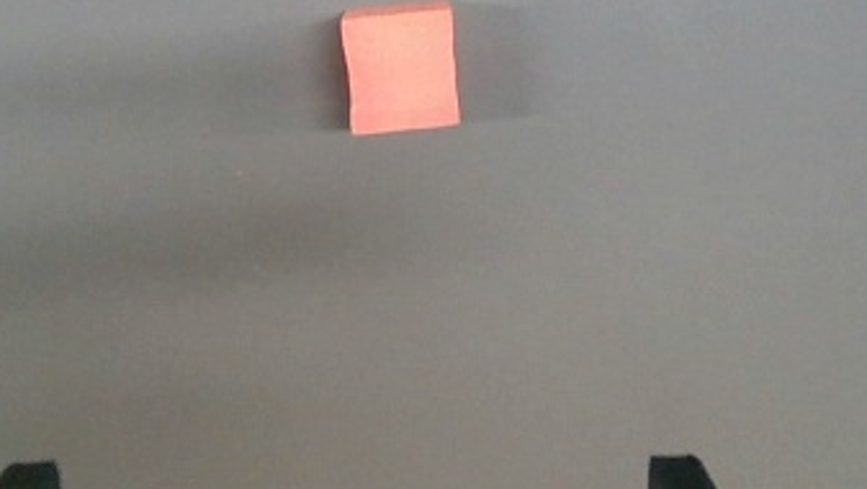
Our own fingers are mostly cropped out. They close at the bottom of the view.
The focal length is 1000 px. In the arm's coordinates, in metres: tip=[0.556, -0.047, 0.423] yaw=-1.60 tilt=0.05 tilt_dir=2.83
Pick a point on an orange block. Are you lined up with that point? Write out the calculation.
Orange block: pixel (397, 45)
Going straight down, the gripper lands at: (405, 110)
Gap right in the picture ≈ -0.004 m
Gap up in the picture ≈ 0.036 m
Picture right, in the arm's axes = (cos(yaw), sin(yaw)) = (cos(-1.60), sin(-1.60)) = (-0.029, -1.000)
Picture up, in the arm's axes = (-sin(yaw), cos(yaw)) = (1.000, -0.029)
Move = gap right * picture right + gap up * picture up = -0.004 * (-0.029, -1.000) + 0.036 * (1.000, -0.029) = (0.036, 0.003) m
New position = tip + move = (0.556, -0.047) + (0.036, 0.003) = (0.592, -0.044) m
Distance to move = sqrt(0.036^2 + 0.003^2) = 0.036 m
Lined up (within 0.02 m)? 0.036 >= 0.02, so no
